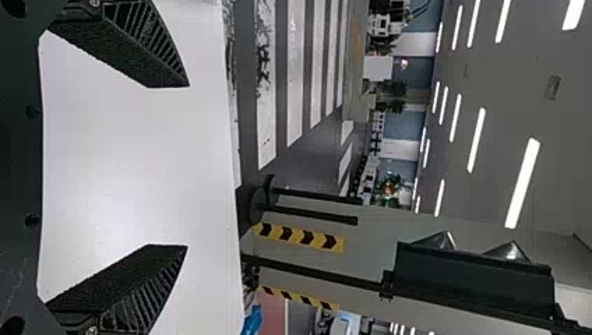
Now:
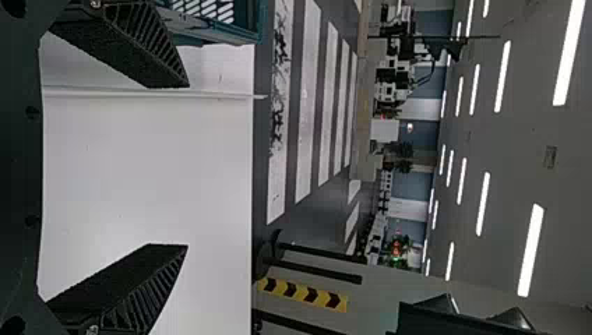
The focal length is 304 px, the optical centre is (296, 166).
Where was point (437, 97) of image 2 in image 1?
[433, 29]
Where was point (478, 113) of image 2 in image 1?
[477, 45]
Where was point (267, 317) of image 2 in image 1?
[263, 262]
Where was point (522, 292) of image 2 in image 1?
[510, 223]
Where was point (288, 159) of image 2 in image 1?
[277, 100]
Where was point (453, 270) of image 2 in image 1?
[442, 206]
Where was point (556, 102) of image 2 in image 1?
[566, 26]
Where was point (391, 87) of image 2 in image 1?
[385, 19]
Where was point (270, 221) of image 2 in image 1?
[261, 166]
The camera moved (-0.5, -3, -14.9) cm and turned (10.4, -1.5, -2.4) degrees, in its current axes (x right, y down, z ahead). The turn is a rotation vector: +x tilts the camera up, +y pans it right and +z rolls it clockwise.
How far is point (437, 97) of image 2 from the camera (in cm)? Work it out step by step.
In image 1: (433, 29)
Lens distortion: small
Without the rotation = (433, 29) rotated by (-10.4, 1.5, 2.4) degrees = (438, 95)
Disparity in y = 95 − 97 = -2 px, too small to triangulate
Estimated depth ≈ 1331.2 cm
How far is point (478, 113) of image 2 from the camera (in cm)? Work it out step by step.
In image 1: (477, 45)
Lens distortion: small
Without the rotation = (477, 45) rotated by (-10.4, 1.5, 2.4) degrees = (482, 111)
Disparity in x = 482 − 478 = 4 px, too small to triangulate
Estimated depth ≈ 701.8 cm
